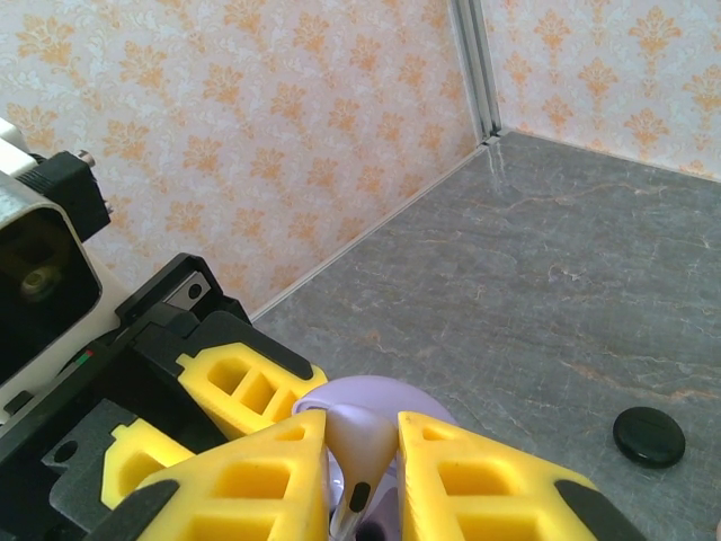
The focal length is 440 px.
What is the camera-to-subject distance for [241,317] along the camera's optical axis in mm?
178

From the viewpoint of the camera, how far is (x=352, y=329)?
574 millimetres

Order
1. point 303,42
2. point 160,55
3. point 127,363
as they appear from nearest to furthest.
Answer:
point 127,363
point 160,55
point 303,42

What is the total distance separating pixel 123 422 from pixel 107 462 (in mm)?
11

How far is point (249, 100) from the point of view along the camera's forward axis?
0.607m

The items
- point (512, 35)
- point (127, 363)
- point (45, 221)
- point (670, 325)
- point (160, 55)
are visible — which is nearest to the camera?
point (45, 221)

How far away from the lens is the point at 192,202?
623mm

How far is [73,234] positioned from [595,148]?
741 mm

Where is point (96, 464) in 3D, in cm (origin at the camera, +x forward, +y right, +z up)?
(11.0, -6.8, -5.0)

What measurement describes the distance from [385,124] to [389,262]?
25.0 centimetres

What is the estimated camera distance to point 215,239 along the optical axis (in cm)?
66.5

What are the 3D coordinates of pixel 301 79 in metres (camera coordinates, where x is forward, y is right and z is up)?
(0.633, -0.092, 0.270)

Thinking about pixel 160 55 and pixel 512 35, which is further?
pixel 512 35

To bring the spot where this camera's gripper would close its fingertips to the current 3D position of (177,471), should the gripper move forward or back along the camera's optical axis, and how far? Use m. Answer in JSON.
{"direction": "back", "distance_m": 0.027}

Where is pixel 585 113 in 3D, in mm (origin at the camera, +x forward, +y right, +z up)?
(660, 333, 232)

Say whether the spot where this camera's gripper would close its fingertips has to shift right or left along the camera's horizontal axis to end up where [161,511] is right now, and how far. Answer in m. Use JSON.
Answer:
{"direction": "left", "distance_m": 0.027}

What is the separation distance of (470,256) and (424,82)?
0.336 meters

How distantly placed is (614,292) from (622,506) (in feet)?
0.720

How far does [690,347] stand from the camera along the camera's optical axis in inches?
15.90

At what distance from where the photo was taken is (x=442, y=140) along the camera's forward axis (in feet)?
2.666

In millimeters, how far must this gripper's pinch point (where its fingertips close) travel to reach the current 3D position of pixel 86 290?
80

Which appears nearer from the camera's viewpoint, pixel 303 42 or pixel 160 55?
pixel 160 55

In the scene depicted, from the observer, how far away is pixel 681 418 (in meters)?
0.366

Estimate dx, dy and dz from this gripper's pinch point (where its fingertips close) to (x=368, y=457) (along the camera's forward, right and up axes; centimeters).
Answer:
(-0.4, 0.0, -0.3)

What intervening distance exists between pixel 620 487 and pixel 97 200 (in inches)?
16.04

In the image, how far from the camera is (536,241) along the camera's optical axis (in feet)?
1.862

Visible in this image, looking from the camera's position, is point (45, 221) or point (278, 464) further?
point (45, 221)
